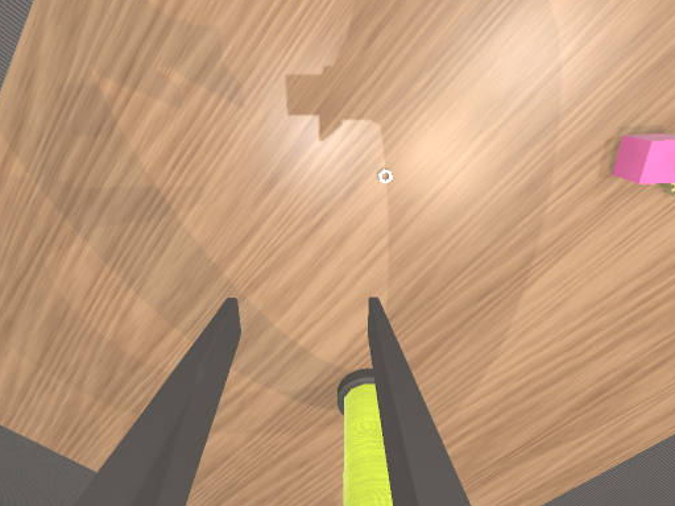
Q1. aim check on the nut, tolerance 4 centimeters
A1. no

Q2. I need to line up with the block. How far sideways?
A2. Best guess: 30.3 centimeters right.

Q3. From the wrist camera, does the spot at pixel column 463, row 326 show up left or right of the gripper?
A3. Confirmed: right.

